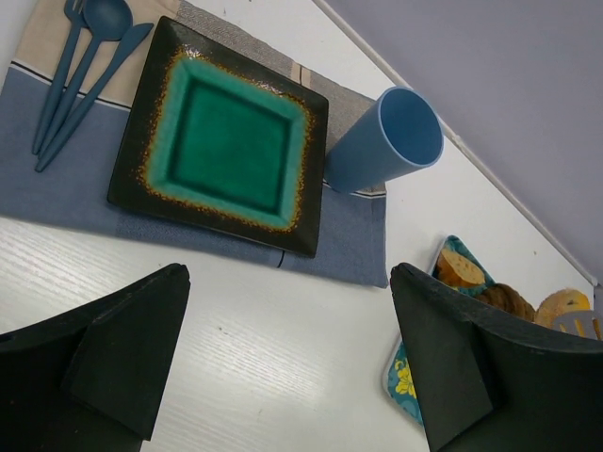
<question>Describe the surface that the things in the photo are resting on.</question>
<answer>They are on a white tabletop with a faint wood-grain look.</answer>
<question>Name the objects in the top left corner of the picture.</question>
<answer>They are dark blue utensils: a fork, a spoon and a knife.</answer>
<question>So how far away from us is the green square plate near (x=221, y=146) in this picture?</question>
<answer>The green square plate near (x=221, y=146) sits about 14.7 in away.</answer>
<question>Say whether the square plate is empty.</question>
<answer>Yes, the square plate is empty.</answer>
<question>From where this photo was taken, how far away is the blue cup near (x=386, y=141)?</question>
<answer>About 13.5 in.</answer>
